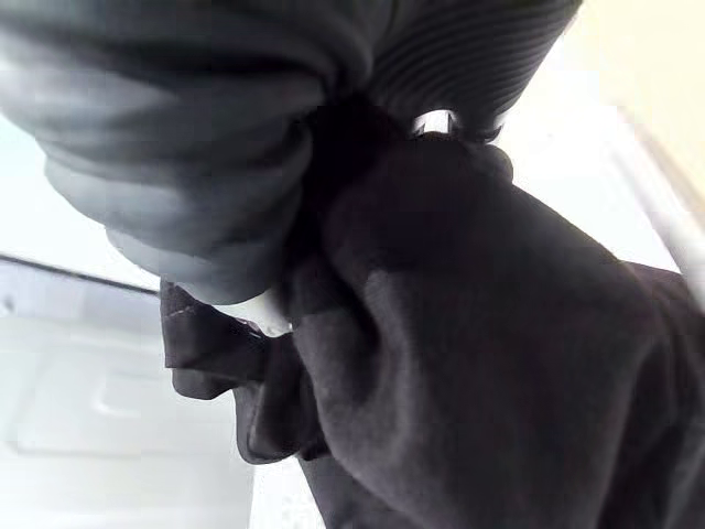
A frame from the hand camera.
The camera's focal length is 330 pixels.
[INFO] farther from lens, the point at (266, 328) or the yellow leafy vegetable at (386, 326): Not in frame.
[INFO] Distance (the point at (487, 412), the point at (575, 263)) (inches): 1.4
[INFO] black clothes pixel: (473, 353)
